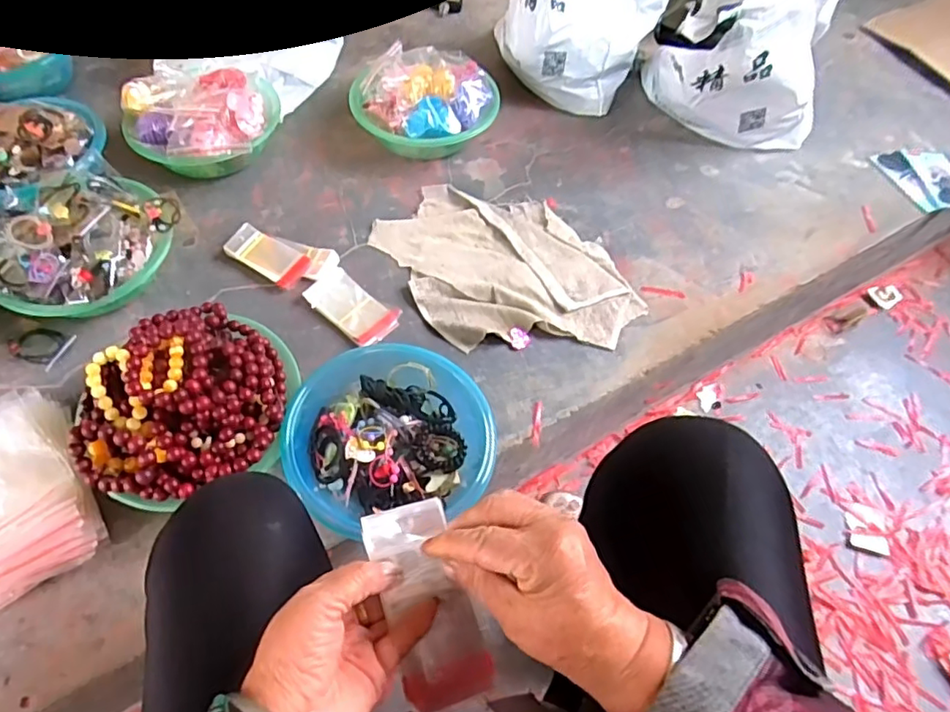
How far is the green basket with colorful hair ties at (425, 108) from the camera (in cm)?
95.7
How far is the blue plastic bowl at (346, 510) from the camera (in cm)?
65.9
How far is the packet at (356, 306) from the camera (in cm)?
79.4
